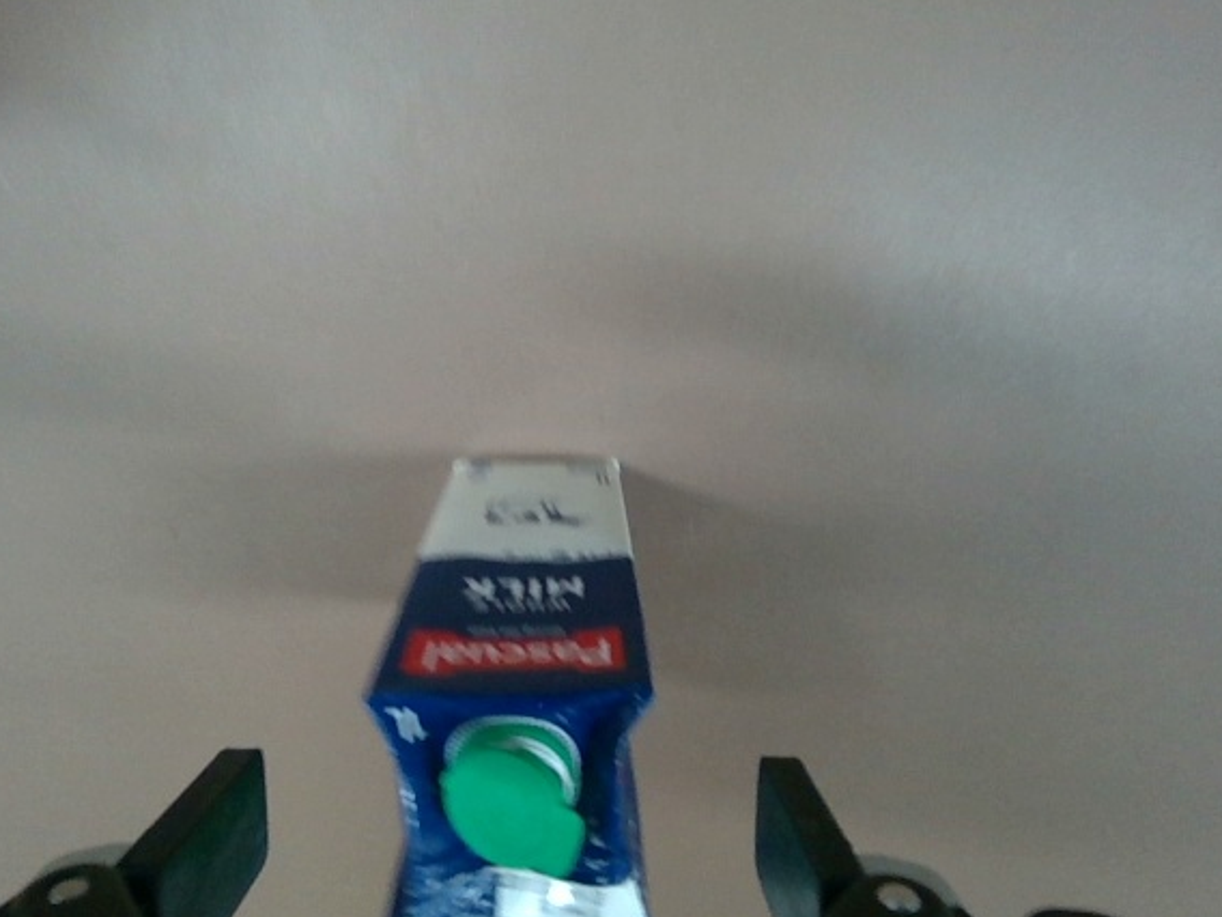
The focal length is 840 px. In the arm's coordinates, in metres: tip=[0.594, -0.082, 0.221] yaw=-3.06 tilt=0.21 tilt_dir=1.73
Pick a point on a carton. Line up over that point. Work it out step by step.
Carton: pixel (519, 713)
Going straight down, the gripper lands at: (521, 678)
Error right in the image ≈ 0.000 m
Error up in the image ≈ -0.004 m
Image right, in the arm's axes = (cos(yaw), sin(yaw)) = (cos(-3.06), sin(-3.06)) = (-0.997, -0.082)
Image up, in the arm's axes = (-sin(yaw), cos(yaw)) = (0.082, -0.997)
Move = error right × image right + error up × image up = 0.000 × (-0.997, -0.082) + (-0.004) × (0.082, -0.997) = (0.000, 0.004) m
New position = tip + move = (0.594, -0.082) + (0.000, 0.004) = (0.594, -0.078) m
Length of the move = √(0.000² + 0.004²) = 0.004 m
Lined up before the move (within 0.02 m)? 0.004 < 0.02, so yes
